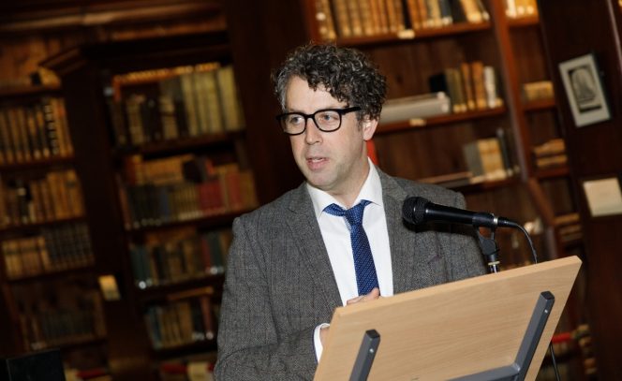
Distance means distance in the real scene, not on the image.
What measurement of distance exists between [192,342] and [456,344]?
23.7 ft

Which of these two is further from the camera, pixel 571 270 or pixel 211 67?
pixel 211 67

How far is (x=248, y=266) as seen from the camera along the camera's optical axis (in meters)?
3.59

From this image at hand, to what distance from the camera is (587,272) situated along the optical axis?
7.23 m

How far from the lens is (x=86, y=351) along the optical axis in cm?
1200

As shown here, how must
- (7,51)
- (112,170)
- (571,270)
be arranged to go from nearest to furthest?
(571,270) → (112,170) → (7,51)

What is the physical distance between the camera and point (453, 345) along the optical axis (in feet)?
9.29

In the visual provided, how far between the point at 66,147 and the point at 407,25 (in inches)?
150

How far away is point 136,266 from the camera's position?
982 centimetres

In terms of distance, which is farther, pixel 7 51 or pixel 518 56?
pixel 7 51

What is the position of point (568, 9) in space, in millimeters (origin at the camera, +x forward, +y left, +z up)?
(7011, -1126, 792)

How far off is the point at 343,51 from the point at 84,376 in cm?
703

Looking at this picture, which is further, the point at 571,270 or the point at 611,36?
the point at 611,36

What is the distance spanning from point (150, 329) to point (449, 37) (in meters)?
2.54

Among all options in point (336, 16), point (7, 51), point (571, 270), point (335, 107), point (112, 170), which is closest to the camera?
point (571, 270)

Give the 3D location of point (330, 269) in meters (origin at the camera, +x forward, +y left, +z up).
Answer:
(3.58, -0.04, -0.18)

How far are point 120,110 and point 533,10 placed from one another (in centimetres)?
259

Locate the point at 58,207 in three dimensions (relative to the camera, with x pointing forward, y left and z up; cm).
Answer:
(1145, 181, -12)

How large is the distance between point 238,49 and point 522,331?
233 inches

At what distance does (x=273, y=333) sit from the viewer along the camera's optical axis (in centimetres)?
350

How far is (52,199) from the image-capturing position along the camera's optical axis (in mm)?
11439

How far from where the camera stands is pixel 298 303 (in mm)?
3545

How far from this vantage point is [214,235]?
1009 centimetres
